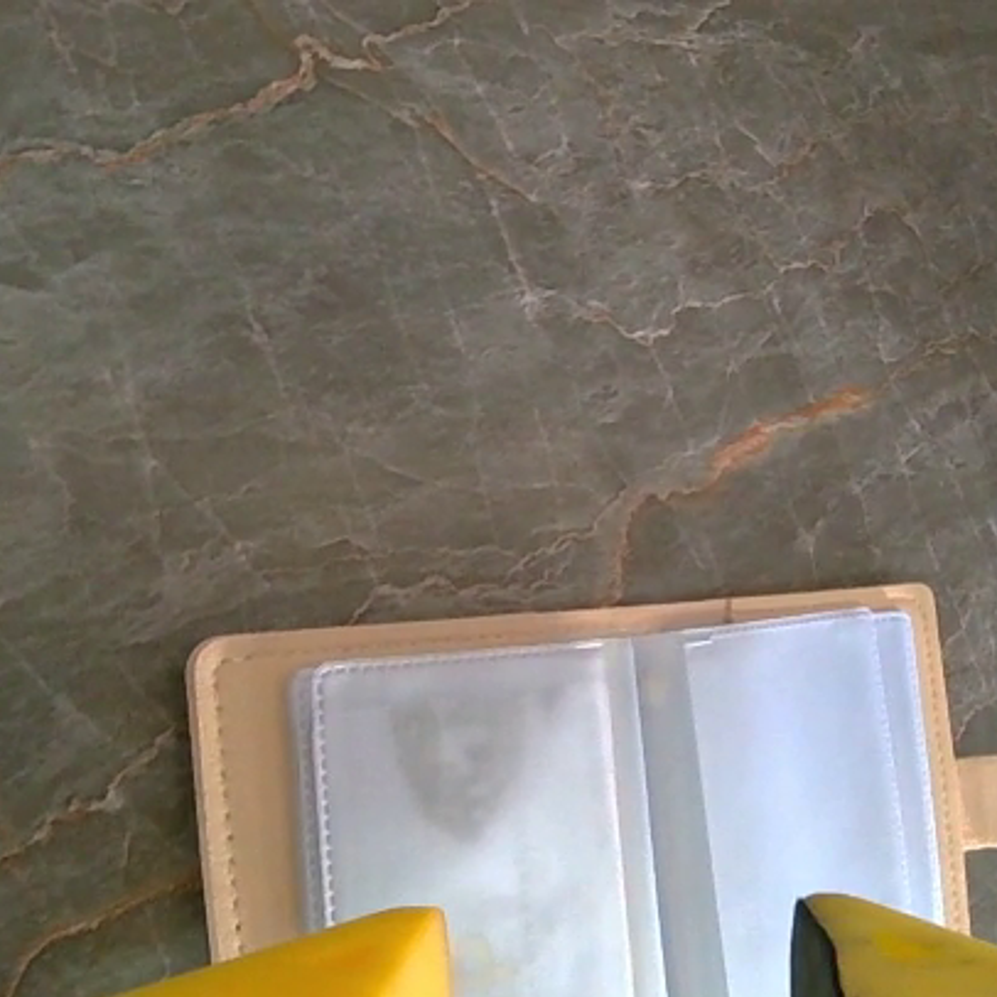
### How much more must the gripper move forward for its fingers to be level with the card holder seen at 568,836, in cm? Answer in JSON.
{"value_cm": 5.6}

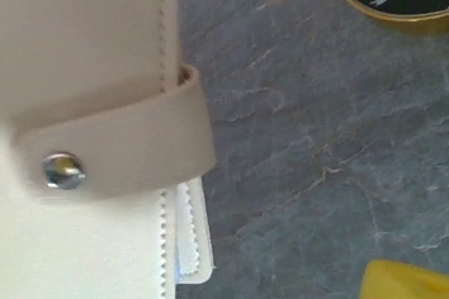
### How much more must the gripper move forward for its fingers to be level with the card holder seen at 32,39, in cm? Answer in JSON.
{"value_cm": 3.8}

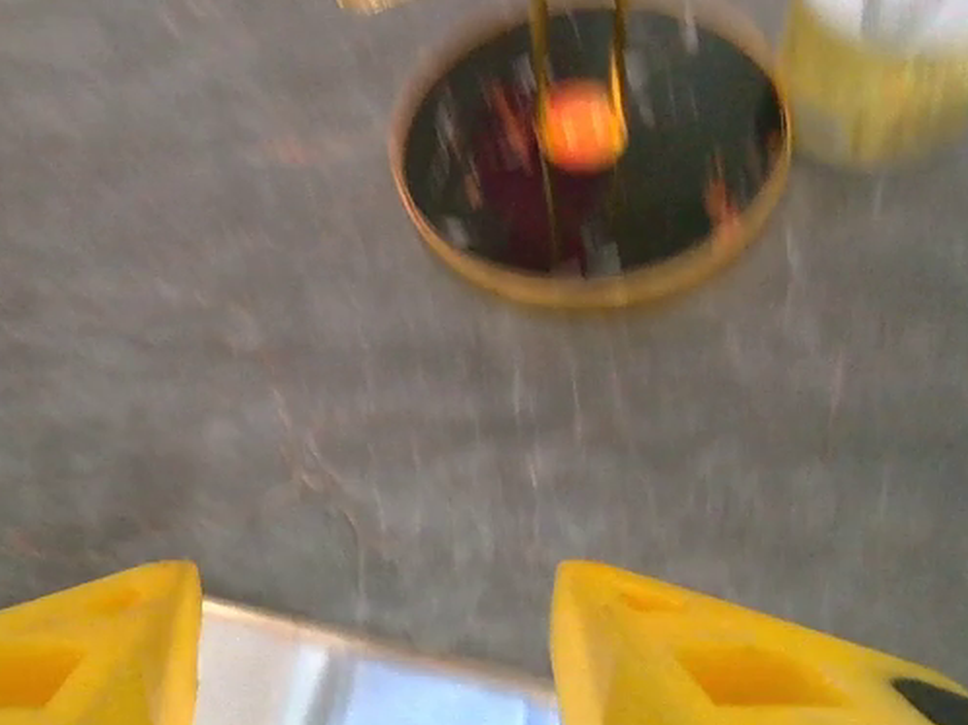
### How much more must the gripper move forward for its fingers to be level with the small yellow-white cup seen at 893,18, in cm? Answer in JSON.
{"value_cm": 19.7}

